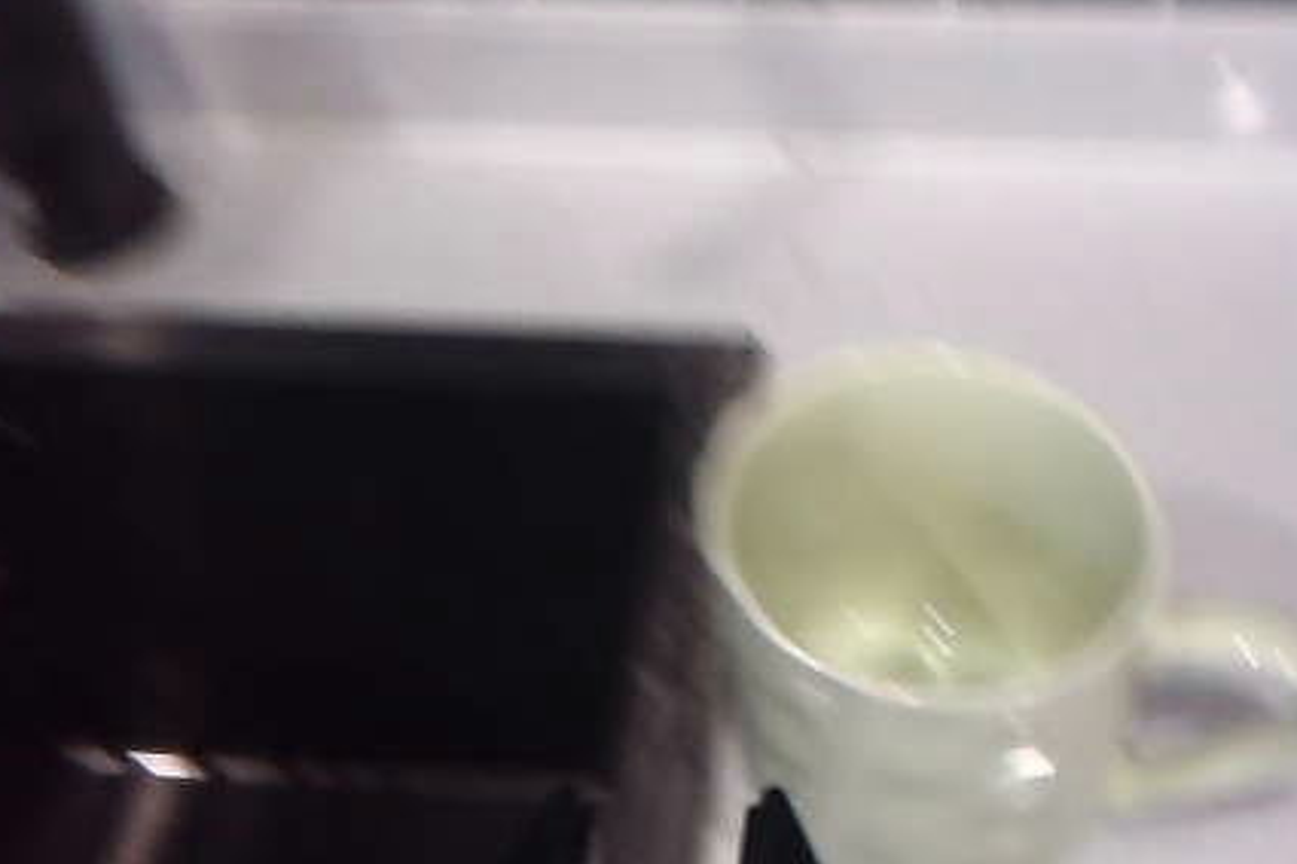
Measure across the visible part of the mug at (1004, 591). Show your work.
Physical span ≈ 9.3 cm
Opposite edges: (741, 710), (1161, 521)
Span in the image = √((1161 - 741)² + (710 - 521)²) = 461 px
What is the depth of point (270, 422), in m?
0.446
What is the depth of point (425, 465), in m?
0.453
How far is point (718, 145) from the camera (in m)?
0.530
